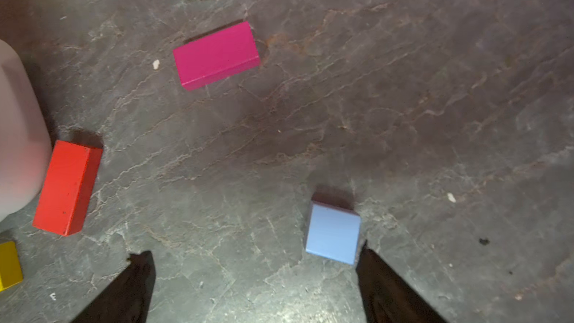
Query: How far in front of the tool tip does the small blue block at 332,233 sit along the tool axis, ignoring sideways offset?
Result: 4.9 cm.
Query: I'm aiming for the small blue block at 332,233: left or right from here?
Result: Right.
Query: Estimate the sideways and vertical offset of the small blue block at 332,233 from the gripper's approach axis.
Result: Right: 4.9 cm, down: 3.7 cm.
